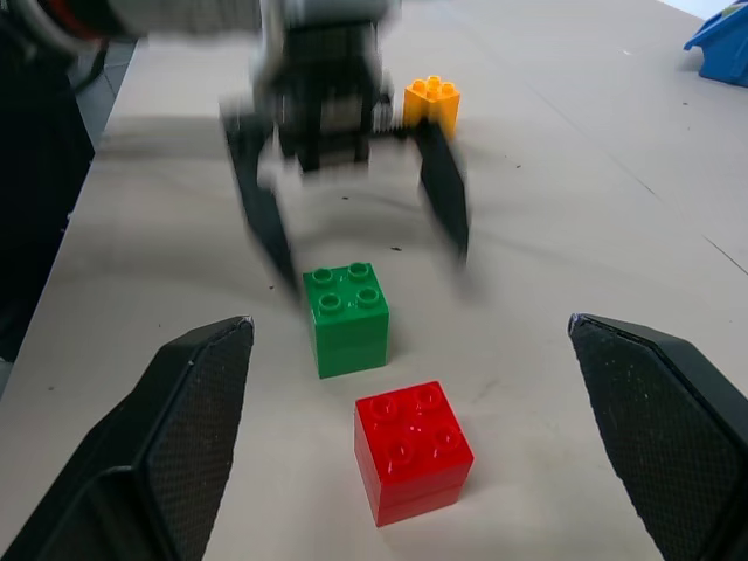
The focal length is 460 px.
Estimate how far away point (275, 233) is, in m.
0.197
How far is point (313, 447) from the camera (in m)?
0.175
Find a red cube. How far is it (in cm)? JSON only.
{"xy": [413, 450], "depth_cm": 13.8}
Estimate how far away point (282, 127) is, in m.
0.205
